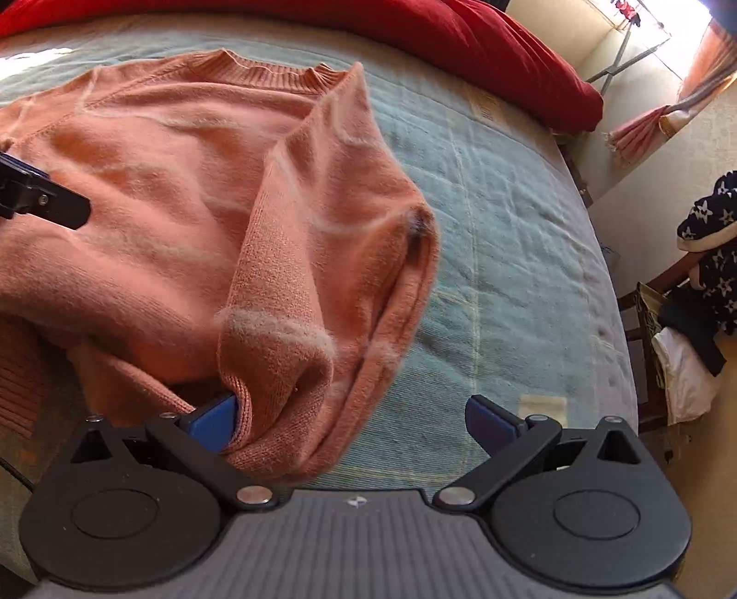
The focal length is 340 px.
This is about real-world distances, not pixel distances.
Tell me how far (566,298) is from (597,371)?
0.100m

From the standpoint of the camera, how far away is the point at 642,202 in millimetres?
1147

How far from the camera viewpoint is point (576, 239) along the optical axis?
436mm

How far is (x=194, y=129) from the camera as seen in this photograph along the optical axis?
0.847ft

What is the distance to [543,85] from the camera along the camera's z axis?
19.85 inches

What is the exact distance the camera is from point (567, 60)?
1626mm

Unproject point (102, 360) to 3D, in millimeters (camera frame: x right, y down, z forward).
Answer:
(-119, 20, 126)

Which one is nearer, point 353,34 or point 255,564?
point 255,564

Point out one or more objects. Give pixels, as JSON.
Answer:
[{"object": "folded-over sleeve", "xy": [318, 257]}]

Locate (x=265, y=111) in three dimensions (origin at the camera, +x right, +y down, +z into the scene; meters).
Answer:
(-0.095, -0.209, 0.296)

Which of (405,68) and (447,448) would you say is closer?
(447,448)

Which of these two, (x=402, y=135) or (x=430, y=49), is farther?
(x=430, y=49)

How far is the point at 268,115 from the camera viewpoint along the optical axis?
0.969 ft

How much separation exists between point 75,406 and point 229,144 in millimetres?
242

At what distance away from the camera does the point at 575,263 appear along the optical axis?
1.330 ft

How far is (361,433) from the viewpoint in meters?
0.224

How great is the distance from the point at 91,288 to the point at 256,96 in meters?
0.278

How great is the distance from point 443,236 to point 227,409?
0.887 ft
